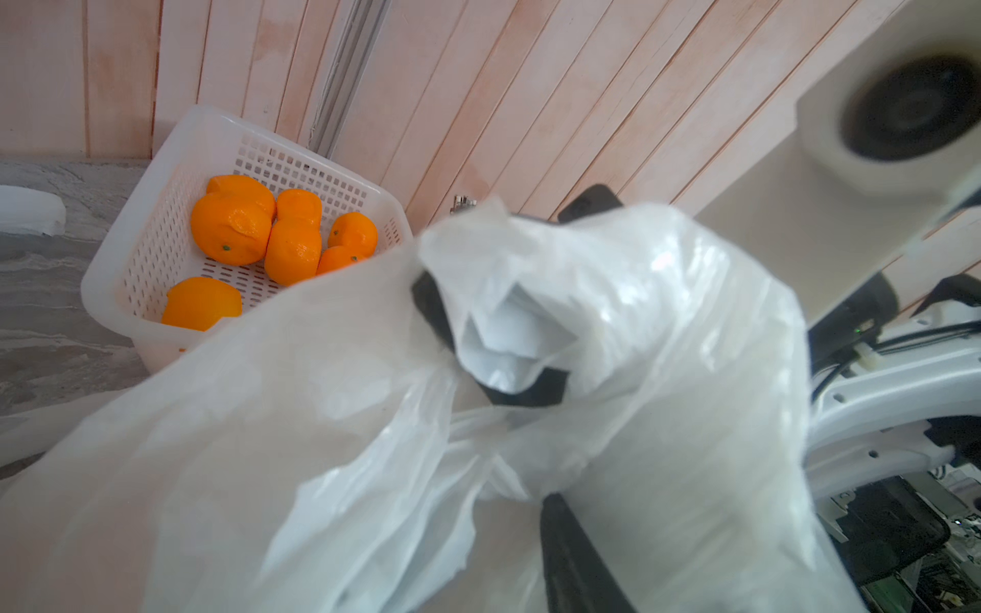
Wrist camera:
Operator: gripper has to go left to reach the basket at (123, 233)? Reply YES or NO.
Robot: YES
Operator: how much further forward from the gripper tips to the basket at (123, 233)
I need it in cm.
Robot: 17.9
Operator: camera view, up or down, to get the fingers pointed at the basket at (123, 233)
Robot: up
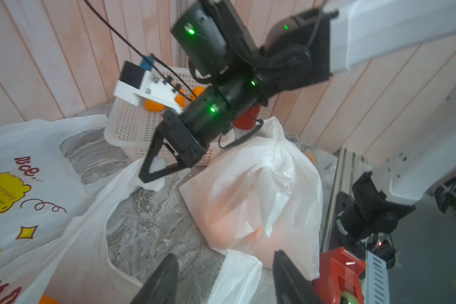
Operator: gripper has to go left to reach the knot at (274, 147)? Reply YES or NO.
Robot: NO
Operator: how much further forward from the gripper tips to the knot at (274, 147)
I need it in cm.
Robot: 21.0
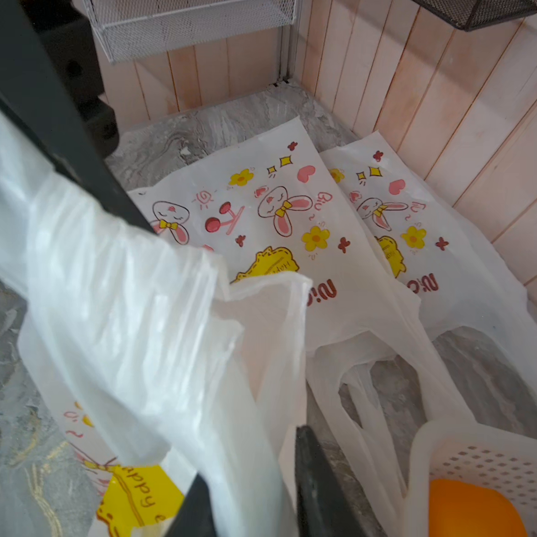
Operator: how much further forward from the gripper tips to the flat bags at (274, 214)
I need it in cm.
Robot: 36.7
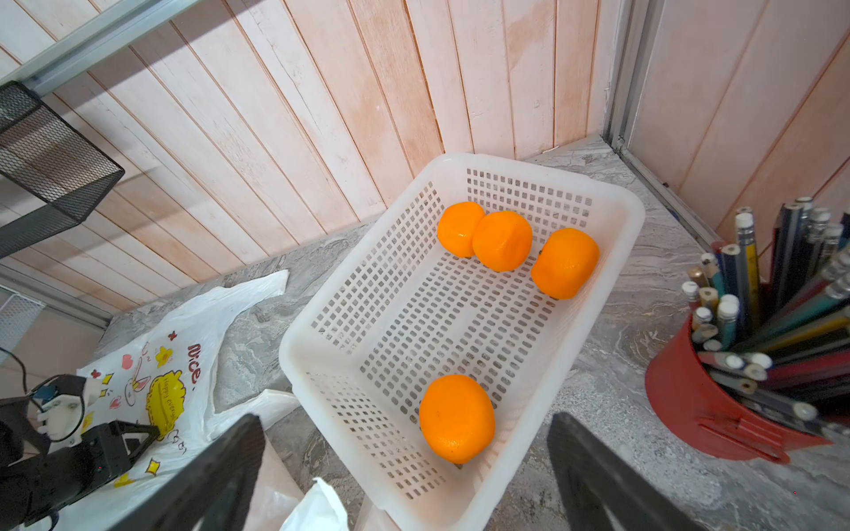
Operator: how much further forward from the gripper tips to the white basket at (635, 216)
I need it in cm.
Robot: 20.7
